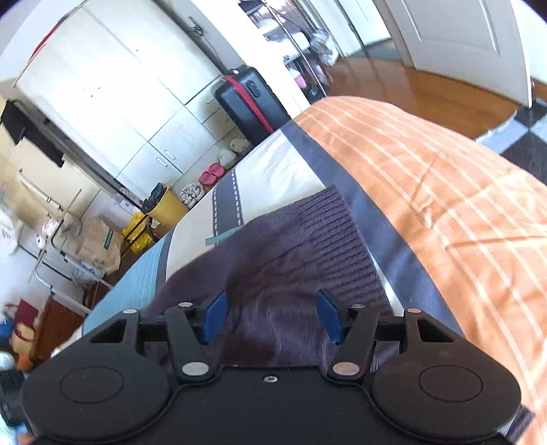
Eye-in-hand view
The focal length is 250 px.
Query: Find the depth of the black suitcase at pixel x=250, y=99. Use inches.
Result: 36.3 inches
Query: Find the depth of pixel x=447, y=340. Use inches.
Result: 2.5 inches
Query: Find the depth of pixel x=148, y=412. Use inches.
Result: 1.6 inches
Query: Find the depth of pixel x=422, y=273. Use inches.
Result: 7.6 inches
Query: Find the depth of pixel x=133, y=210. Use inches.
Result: 68.8 inches
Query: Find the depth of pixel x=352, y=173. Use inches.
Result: 11.9 inches
